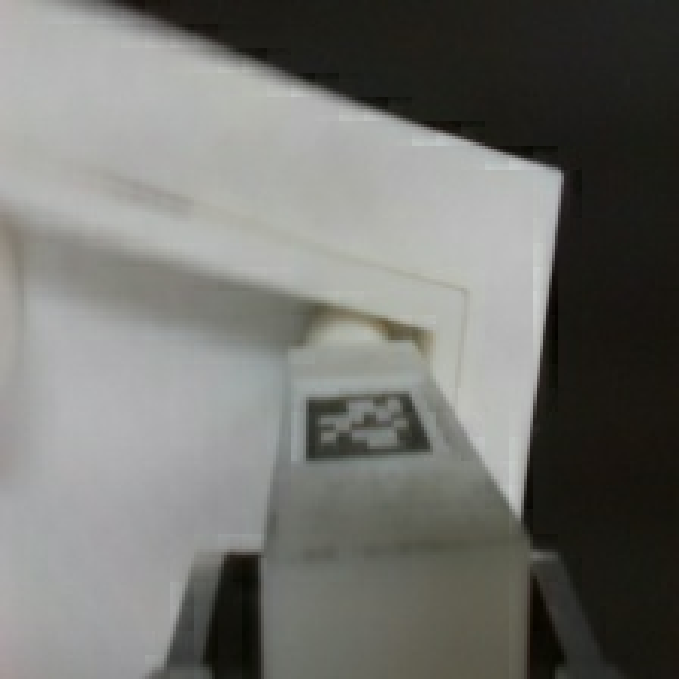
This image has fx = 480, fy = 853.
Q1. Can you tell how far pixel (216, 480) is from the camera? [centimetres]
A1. 15.4 centimeters

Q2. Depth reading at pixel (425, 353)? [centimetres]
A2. 12.6 centimeters

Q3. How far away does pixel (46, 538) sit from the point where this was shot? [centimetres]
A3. 15.4 centimeters

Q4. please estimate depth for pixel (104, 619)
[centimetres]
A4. 15.8 centimeters

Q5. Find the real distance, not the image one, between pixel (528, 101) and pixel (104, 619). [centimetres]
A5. 16.4 centimeters

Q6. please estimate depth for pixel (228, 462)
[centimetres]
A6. 15.4 centimeters

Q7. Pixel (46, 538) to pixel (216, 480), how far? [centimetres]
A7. 5.5 centimeters

